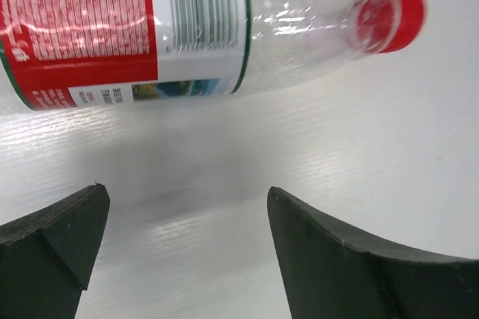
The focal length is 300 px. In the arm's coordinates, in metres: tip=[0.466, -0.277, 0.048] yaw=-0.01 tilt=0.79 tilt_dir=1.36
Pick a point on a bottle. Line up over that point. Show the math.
Bottle: at (13, 51)
Where the gripper would land: (177, 178)
Error right in the image ≈ -0.067 m
Error up in the image ≈ 0.058 m
Image right, in the arm's axes = (cos(yaw), sin(yaw)) = (cos(-0.01), sin(-0.01)) = (1.000, -0.010)
Image up, in the arm's axes = (-sin(yaw), cos(yaw)) = (0.010, 1.000)
Move = error right · image right + error up · image up = -0.067 · (1.000, -0.010) + 0.058 · (0.010, 1.000) = (-0.066, 0.059) m
New position = tip + move = (0.466, -0.277) + (-0.066, 0.059) = (0.400, -0.218) m
Length of the move = √((-0.066)² + 0.059²) = 0.089 m
Lined up to begin with (within 0.02 m)? 0.089 ≥ 0.02, so no
